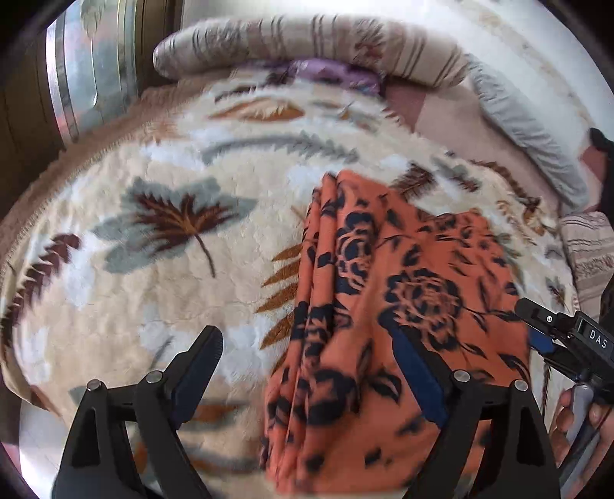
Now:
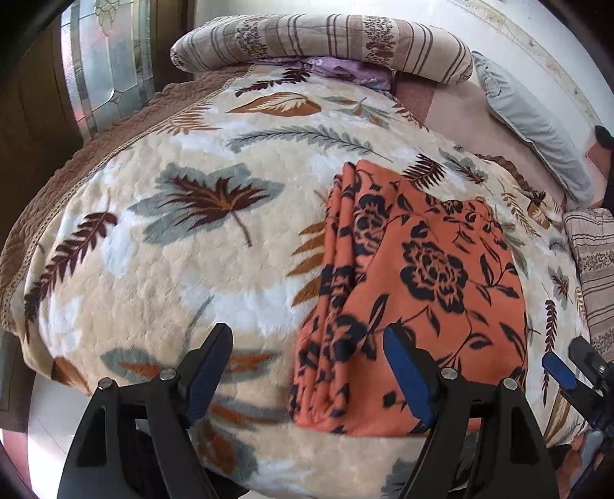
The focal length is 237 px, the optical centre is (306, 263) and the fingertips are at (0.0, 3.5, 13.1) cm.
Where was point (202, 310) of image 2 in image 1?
[161, 353]
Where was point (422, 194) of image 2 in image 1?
[413, 208]
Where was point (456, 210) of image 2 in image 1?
[450, 226]
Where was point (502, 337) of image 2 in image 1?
[502, 367]
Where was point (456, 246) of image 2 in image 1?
[450, 269]
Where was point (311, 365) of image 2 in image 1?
[280, 423]
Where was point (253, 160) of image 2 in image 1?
[224, 173]
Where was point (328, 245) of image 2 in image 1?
[303, 275]
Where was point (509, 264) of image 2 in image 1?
[508, 283]
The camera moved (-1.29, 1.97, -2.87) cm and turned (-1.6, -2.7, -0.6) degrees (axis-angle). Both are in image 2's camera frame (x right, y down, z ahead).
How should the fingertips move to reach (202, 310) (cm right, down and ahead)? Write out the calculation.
In image 1: (161, 353)
Lens distortion: too large to triangulate
Estimated depth ≈ 16.6 cm
Right of the camera ≈ -7.9 cm
Down from the camera ≈ 3.6 cm
From the fingertips = (right, down, depth) - fingertips = (-7.9, 3.6, 16.6) - (0.0, 3.5, 13.1) = (-7.9, 0.1, 3.5) cm
Would closing now pinch that exact spot? no
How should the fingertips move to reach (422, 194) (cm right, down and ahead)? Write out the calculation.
In image 1: (413, 208)
Lens distortion: too large to triangulate
Estimated depth ≈ 24.1 cm
Right of the camera ≈ 13.4 cm
Down from the camera ≈ -8.1 cm
From the fingertips = (right, down, depth) - fingertips = (13.4, -8.1, 24.1) - (0.0, 3.5, 13.1) = (13.4, -11.6, 11.0) cm
Would closing now pinch that exact spot? no
